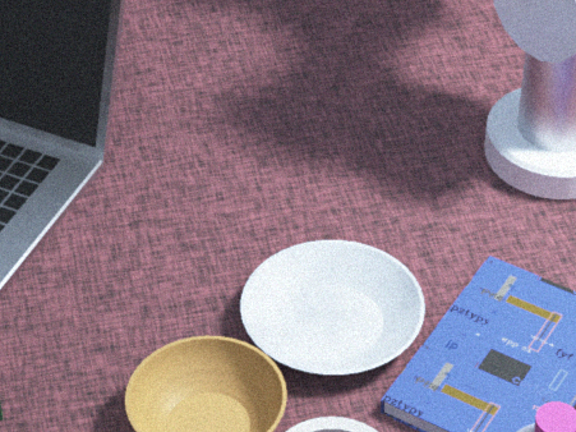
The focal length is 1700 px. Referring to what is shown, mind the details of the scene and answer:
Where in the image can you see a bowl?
(206,400)

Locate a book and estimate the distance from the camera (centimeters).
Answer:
[502, 359], 136.7 centimeters

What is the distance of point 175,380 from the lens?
53.38 inches

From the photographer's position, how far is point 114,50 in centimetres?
150.8

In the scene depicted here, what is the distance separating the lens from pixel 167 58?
167.5 cm

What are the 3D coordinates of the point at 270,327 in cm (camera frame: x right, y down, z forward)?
(-1.5, 9.2, 140.3)

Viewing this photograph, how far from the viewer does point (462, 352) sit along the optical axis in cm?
137.3

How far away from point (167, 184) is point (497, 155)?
29.8 cm

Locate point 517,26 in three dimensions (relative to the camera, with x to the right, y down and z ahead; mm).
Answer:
(194, -160, 1438)

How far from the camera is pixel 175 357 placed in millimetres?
1354

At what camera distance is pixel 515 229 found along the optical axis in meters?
1.499

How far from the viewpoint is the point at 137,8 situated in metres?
1.734

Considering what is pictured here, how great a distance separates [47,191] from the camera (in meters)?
1.520
